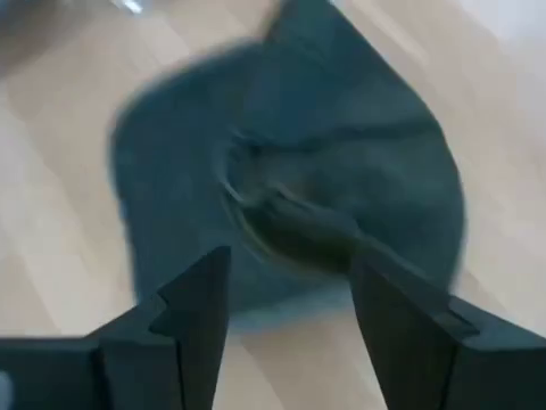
How far is point column 457, row 85 from me, looking through this camera, in metres? Leave out the unit.
=> 0.274
I want to know how far point column 510, row 47 is from the camera. [metres] Leave out the unit.
=> 0.283
Between point column 506, row 239 and point column 387, row 25, what's closest to the camera?
=> point column 506, row 239
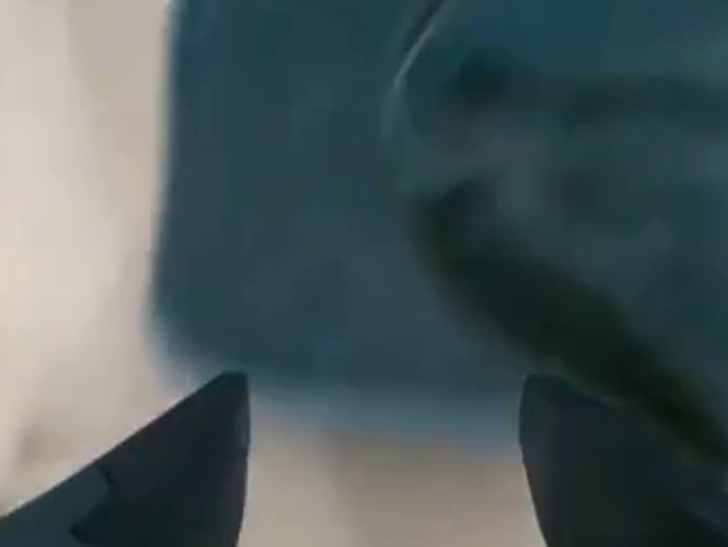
How far is point column 638, row 455 from me, looking through this camera, in metres? Leave out the unit.
=> 0.080
I want to know how far point column 558, row 151 is from the camera. [metres] Leave out the unit.
=> 0.225
Between point column 565, row 508 and point column 29, row 226, what's closest to the camera?
=> point column 565, row 508
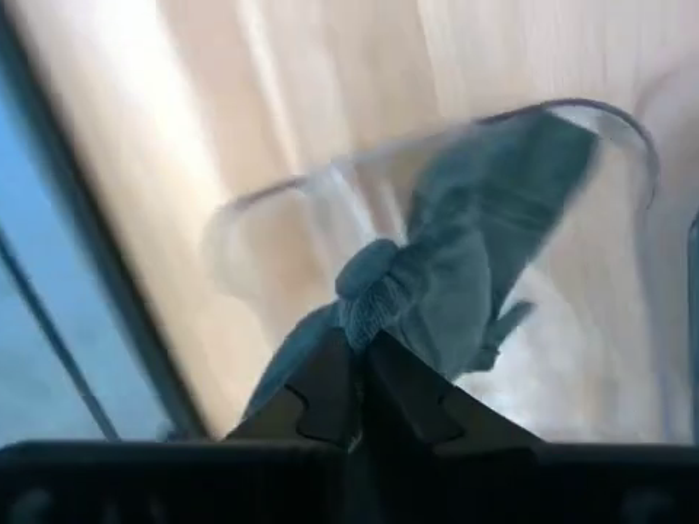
How far is point column 501, row 422 from me, looking through this camera, in metres? Leave out the unit.
=> 0.065
I want to know how far point column 92, row 364 is from the camera. [metres] Leave out the unit.
=> 0.400
Between point column 462, row 494 and point column 185, row 165, what's closest to the camera?
=> point column 462, row 494
